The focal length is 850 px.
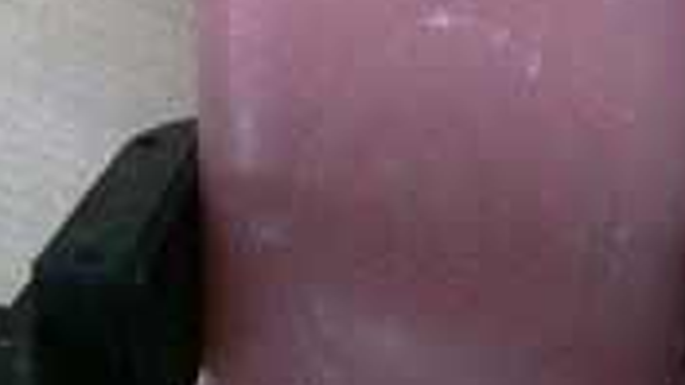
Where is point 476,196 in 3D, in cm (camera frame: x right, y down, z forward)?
(1.3, 0.0, 8.1)

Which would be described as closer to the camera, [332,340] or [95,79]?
[332,340]

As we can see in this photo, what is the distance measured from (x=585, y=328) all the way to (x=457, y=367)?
0.52 inches

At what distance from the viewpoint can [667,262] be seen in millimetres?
82

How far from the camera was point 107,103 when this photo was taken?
0.397 feet

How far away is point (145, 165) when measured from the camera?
0.089 m

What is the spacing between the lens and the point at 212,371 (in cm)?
9.0

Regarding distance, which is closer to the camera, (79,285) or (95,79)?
(79,285)

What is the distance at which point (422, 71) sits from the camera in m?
0.078

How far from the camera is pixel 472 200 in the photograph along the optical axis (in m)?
0.081

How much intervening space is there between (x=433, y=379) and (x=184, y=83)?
5.7cm

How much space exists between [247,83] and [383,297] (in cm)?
2.5

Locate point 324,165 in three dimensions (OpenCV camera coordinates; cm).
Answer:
(-0.2, -0.3, 8.1)

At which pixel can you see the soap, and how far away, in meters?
(449,188), 0.081 meters

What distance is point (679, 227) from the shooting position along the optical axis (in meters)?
0.082

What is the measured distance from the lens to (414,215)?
82 mm

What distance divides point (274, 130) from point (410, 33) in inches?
0.63
